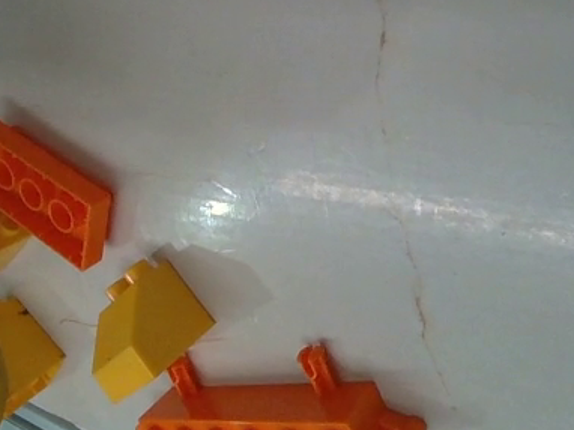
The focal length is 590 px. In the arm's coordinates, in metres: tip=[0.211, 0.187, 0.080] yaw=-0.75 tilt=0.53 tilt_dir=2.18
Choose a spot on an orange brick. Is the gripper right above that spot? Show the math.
Orange brick: at (26, 181)
Where the gripper would land: (431, 205)
Offset right in the picture ≈ -0.147 m
Offset up in the picture ≈ -0.021 m (as if seen from straight overhead; perspective puts the point's pixel above the landing spot)
Picture right, in the arm's axes = (cos(yaw), sin(yaw)) = (cos(-0.75), sin(-0.75)) = (0.732, -0.682)
Picture up, in the arm's axes = (-sin(yaw), cos(yaw)) = (0.682, 0.732)
Move = offset right * picture right + offset up * picture up = -0.147 * (0.732, -0.682) + (-0.021) * (0.682, 0.732) = (-0.122, 0.085) m
Goal = tip + move = (0.211, 0.187) + (-0.122, 0.085) = (0.089, 0.272) m
Distance to move = sqrt((-0.122)^2 + 0.085^2) = 0.149 m
Lined up (within 0.02 m)? 0.149 >= 0.02, so no
